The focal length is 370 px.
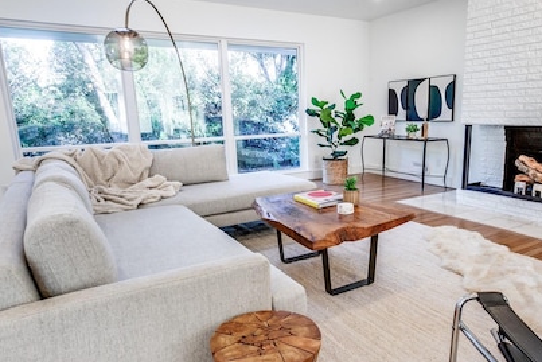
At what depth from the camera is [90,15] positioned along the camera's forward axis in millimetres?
4408

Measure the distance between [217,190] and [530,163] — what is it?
9.91 ft

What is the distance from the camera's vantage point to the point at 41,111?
4.42 meters

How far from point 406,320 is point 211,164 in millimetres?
2418

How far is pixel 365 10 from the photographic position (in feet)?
17.7

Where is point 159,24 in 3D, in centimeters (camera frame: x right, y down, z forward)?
(-132, -189, 476)

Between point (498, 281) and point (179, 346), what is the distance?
194 cm

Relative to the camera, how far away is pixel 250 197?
10.5 feet

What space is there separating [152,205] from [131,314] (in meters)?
1.93

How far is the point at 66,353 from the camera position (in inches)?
43.1

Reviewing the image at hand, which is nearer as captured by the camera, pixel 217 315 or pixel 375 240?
pixel 217 315

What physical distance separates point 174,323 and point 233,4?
4.75m

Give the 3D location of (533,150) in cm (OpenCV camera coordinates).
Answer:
(265, -31, 343)

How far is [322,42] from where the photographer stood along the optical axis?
578 cm

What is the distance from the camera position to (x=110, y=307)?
1.13 meters

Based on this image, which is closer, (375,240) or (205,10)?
(375,240)

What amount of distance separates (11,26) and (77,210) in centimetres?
394

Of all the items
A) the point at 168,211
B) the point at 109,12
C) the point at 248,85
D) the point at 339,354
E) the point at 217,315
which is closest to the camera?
the point at 217,315

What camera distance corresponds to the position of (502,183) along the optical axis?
378 cm

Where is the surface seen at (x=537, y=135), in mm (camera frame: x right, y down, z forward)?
(2633, -450, 3359)

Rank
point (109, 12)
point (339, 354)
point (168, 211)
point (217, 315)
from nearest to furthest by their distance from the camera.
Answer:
point (217, 315) < point (339, 354) < point (168, 211) < point (109, 12)

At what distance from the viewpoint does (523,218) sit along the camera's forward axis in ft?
11.2

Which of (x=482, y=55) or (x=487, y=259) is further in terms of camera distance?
(x=482, y=55)
